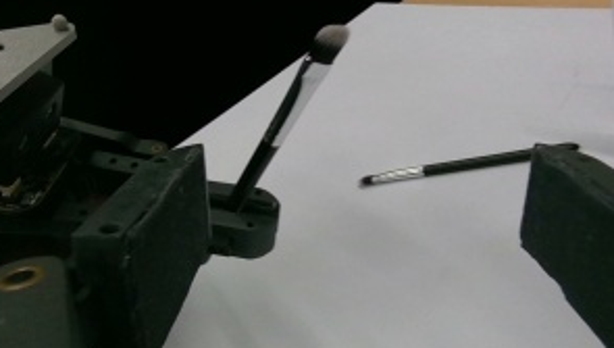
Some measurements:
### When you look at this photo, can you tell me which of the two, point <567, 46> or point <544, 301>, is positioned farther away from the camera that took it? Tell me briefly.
Measured from the camera, the farther of point <567, 46> and point <544, 301> is point <567, 46>.

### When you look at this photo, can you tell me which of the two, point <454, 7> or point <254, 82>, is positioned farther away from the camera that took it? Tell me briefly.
Measured from the camera, the farther of point <454, 7> and point <254, 82> is point <254, 82>.

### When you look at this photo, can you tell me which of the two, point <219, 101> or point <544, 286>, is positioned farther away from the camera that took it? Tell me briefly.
Measured from the camera, the farther of point <219, 101> and point <544, 286> is point <219, 101>.

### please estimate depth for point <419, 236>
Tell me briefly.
Point <419, 236> appears at a camera distance of 0.291 m.

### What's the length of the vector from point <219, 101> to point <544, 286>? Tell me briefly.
The distance from point <219, 101> to point <544, 286> is 1.044 m.

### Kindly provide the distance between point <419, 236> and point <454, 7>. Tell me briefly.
Measured in 3D, the distance from point <419, 236> to point <454, 7> is 0.348 m.

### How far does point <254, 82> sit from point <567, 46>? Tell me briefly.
The straight-line distance between point <567, 46> and point <254, 82> is 0.950 m.

